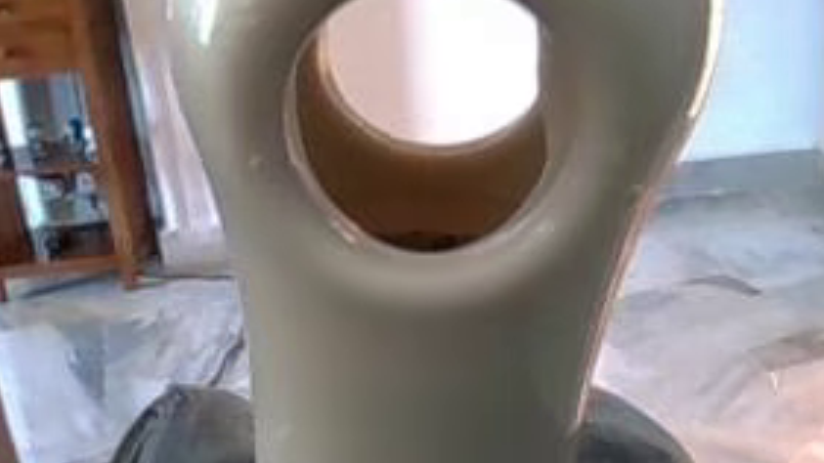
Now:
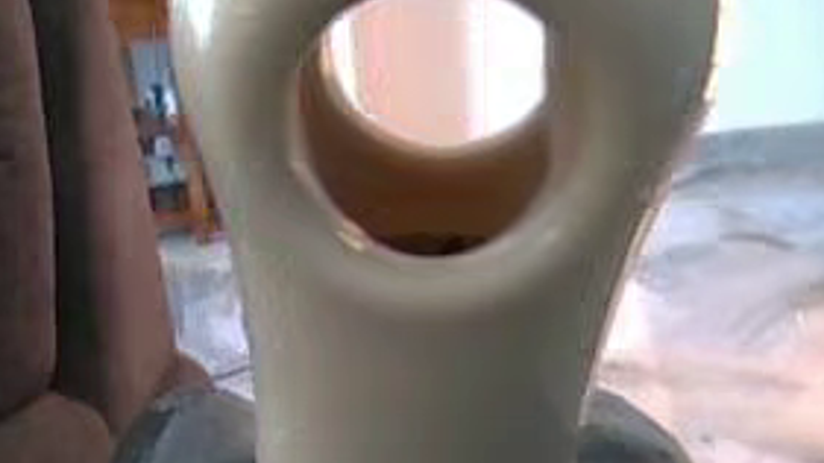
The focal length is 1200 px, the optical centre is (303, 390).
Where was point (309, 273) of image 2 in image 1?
moved
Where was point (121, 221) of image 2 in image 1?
out of view
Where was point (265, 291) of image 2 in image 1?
moved
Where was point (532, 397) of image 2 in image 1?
on the gripper
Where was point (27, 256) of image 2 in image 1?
out of view
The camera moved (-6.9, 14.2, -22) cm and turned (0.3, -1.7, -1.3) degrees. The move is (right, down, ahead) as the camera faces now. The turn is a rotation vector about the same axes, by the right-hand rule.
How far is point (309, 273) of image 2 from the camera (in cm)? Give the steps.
In image 1: it moved, so can't triangulate
Depth ~ 6.5 cm
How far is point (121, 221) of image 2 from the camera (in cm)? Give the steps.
In image 1: out of view, so can't triangulate
Depth ~ 100.3 cm
